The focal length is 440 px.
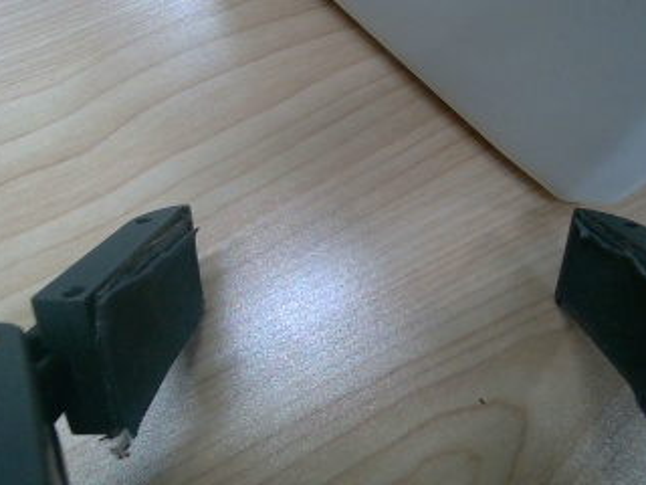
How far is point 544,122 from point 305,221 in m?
0.062

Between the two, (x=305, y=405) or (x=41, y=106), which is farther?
(x=41, y=106)

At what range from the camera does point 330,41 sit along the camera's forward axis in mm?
138

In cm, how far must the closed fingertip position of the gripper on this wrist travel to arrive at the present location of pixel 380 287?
1.1

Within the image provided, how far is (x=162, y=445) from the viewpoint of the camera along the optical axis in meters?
0.093

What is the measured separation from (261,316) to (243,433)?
25 mm

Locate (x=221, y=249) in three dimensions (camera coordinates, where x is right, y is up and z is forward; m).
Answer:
(-0.025, -0.002, 0.111)

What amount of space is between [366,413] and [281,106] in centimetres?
8.7

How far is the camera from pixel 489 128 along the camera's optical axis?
0.114m

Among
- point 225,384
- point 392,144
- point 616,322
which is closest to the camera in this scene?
point 616,322

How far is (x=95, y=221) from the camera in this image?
115 mm

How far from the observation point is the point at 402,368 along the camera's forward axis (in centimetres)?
9.7

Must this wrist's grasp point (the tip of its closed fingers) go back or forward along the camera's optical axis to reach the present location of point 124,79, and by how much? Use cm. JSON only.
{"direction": "forward", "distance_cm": 2.4}

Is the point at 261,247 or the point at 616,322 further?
the point at 261,247

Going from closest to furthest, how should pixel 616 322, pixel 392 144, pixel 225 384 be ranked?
pixel 616 322
pixel 225 384
pixel 392 144

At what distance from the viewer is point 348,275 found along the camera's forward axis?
107mm

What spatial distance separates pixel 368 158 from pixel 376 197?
0.012 meters

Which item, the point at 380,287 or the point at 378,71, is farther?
the point at 378,71

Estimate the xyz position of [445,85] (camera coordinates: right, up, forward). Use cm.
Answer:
(3.3, 4.3, 11.7)

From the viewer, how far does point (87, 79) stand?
0.442 ft

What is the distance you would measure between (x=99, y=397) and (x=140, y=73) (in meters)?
0.105

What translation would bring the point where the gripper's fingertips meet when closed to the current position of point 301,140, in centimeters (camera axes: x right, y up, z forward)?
(-2.3, 3.1, 1.3)

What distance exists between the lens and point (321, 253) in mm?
109

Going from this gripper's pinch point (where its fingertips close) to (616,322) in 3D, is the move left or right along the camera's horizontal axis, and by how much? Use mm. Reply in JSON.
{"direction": "right", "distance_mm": 36}

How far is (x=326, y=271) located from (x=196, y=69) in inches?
3.01

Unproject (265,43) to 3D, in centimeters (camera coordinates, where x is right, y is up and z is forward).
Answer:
(-1.8, 6.3, 13.9)

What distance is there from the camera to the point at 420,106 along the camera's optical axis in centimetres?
12.7
